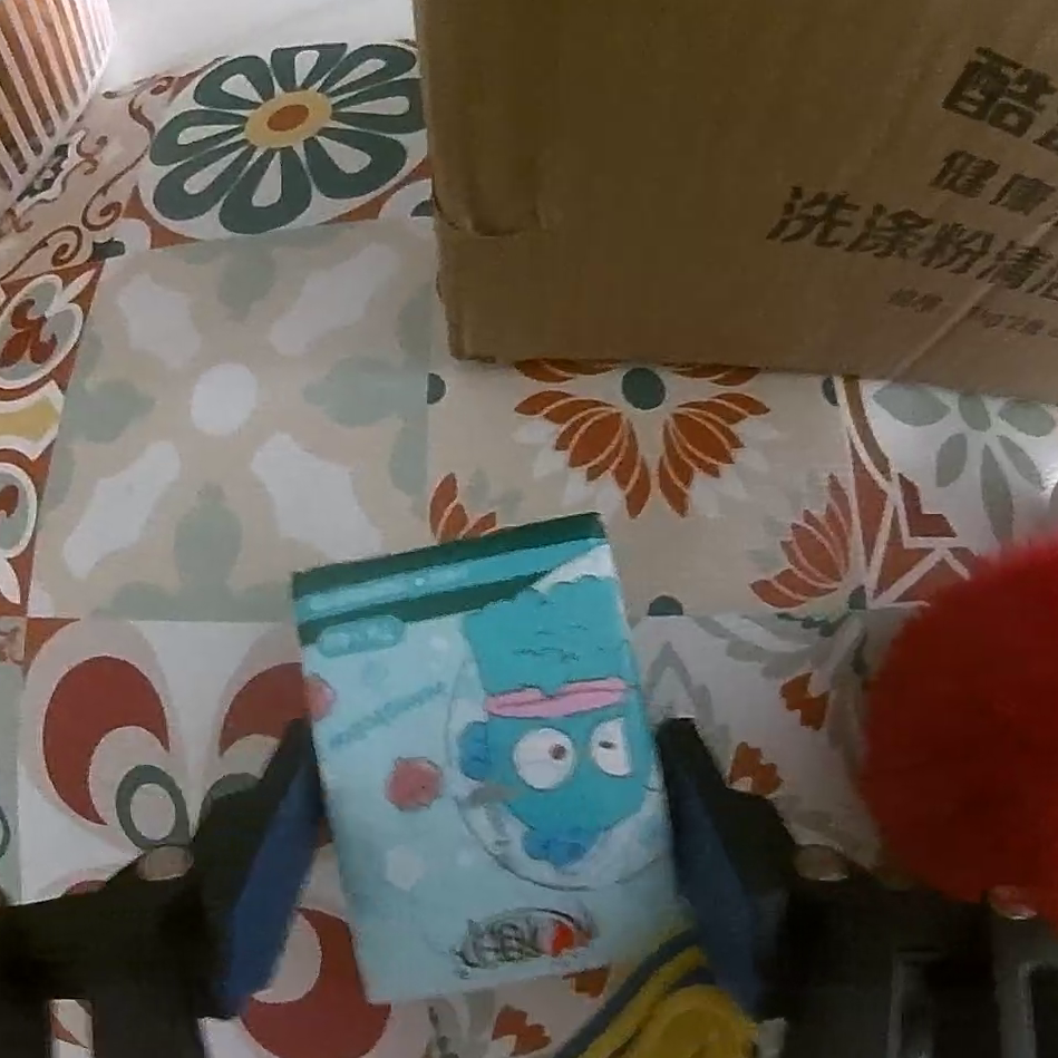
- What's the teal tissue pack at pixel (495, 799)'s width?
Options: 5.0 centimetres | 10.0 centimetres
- 5.0 centimetres
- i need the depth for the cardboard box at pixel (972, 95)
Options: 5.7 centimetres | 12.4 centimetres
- 5.7 centimetres
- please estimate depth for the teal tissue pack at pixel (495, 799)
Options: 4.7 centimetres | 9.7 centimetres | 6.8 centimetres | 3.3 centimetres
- 9.7 centimetres
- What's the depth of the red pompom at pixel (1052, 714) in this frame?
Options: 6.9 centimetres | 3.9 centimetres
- 6.9 centimetres
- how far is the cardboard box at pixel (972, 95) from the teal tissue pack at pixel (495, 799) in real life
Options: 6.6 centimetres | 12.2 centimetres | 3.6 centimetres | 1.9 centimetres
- 12.2 centimetres
